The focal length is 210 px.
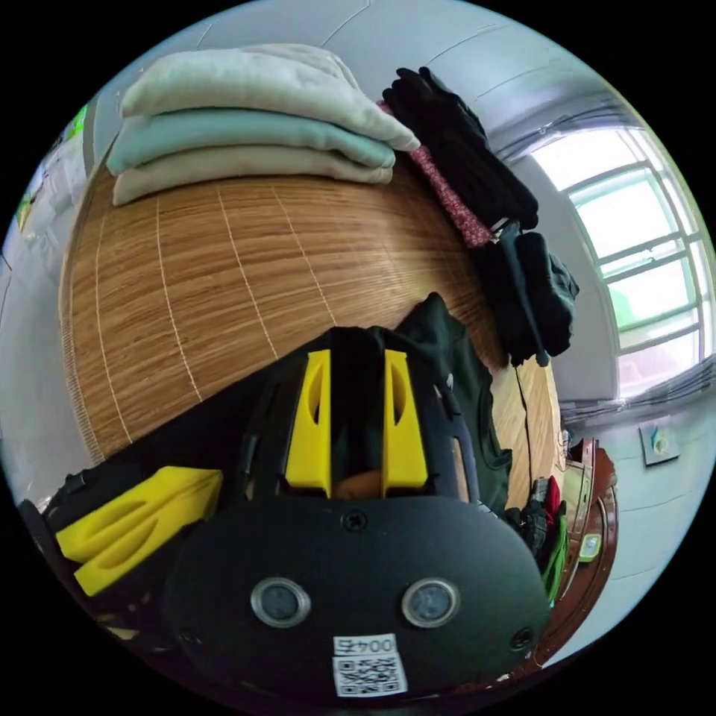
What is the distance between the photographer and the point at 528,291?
1.457 ft
